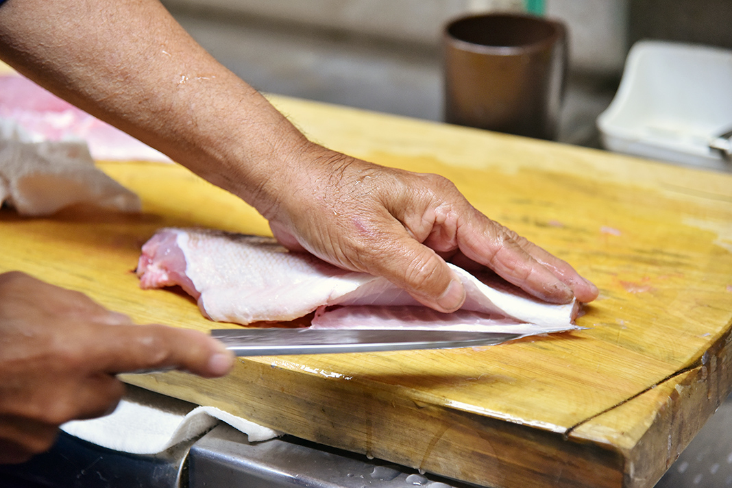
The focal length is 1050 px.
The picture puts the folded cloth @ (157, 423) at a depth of 614 millimeters.
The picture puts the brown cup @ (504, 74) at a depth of 818 millimeters.
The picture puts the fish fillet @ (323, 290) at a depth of 620 millimeters.
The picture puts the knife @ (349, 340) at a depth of 554 millimeters.
